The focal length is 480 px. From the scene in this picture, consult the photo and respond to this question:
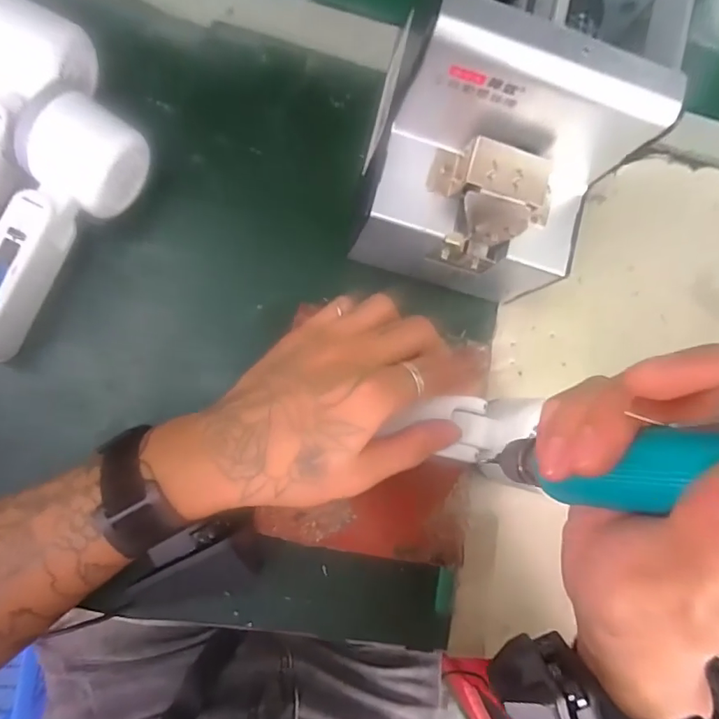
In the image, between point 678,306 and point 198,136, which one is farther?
point 678,306

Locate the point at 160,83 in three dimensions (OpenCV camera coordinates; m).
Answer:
(-0.137, -0.186, 0.334)

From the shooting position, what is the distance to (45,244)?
0.922ft

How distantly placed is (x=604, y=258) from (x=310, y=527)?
0.306m

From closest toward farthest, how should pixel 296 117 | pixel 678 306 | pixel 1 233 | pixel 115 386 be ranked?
pixel 1 233, pixel 115 386, pixel 296 117, pixel 678 306

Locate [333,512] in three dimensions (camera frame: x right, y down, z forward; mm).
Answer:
(-17, 95, 288)

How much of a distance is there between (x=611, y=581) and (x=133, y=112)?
0.375 meters

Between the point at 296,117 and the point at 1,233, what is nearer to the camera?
the point at 1,233

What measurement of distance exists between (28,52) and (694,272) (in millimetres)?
489

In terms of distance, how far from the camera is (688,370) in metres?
0.149

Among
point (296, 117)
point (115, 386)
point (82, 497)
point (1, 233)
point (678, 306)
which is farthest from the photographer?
point (678, 306)

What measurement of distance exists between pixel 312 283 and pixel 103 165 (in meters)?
0.146

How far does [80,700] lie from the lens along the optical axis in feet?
1.224

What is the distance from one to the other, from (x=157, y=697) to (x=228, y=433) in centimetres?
31.8

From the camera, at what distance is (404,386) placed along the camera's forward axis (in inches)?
9.54

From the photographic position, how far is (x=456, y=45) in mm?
229

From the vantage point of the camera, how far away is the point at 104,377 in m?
0.309

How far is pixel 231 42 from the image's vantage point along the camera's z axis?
1.146 ft

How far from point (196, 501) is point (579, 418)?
175mm

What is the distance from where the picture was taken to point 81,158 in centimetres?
27.7

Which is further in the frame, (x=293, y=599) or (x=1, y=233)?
(x=293, y=599)

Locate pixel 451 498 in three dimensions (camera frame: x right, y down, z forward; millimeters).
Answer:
(57, 89, 302)

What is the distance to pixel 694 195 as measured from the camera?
414 millimetres
